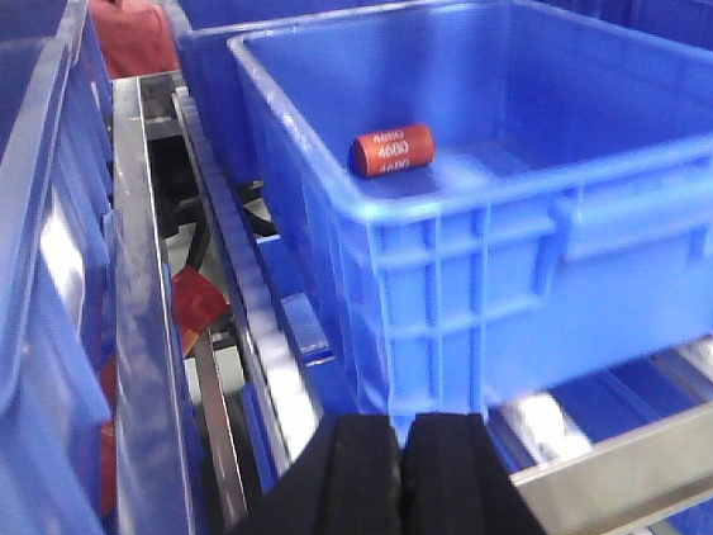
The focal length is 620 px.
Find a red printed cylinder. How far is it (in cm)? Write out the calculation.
Position in the image: (393, 150)
Opposite edges: (350, 160), (433, 141)
Span in the image = sqrt((433 - 350)^2 + (160 - 141)^2) = 85 px
Real span ≈ 9.3 cm
Depth = focal length * real span / span in the image = 620 * 9.3 / 85 = 67.8 cm
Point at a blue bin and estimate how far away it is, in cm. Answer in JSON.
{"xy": [570, 254], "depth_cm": 32.9}
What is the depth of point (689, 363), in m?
0.45
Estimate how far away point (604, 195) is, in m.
0.33
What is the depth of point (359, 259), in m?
0.32
